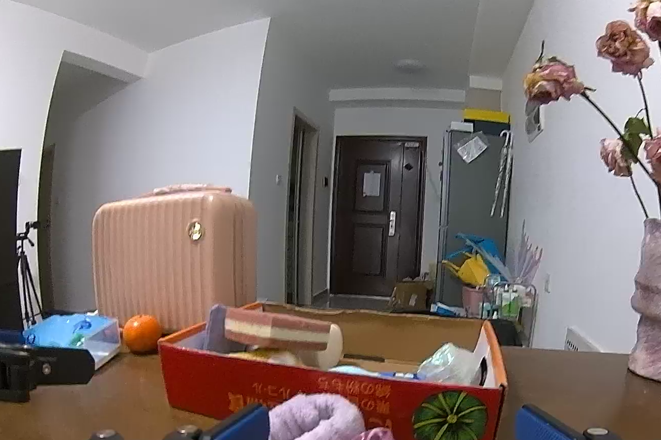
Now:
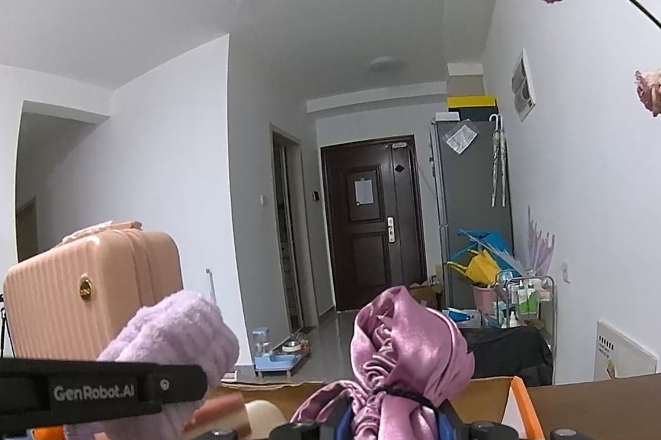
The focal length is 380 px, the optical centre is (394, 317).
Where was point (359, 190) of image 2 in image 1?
[367, 182]
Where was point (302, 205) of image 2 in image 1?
[312, 188]
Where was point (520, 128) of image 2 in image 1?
[527, 148]
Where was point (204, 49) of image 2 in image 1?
[244, 27]
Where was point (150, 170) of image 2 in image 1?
[176, 136]
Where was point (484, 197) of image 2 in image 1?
[485, 205]
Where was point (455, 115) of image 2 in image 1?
[469, 126]
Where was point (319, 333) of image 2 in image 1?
hidden
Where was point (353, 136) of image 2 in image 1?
[369, 130]
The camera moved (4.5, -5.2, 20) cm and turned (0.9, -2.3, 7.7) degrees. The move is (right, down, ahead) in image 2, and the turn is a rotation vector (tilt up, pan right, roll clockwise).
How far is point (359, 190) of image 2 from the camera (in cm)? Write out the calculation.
Match in image 1: (367, 182)
Lens distortion: too large to triangulate
Estimated depth: about 442.7 cm
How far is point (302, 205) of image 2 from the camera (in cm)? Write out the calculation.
Match in image 1: (312, 188)
Lens distortion: too large to triangulate
Estimated depth: about 376.2 cm
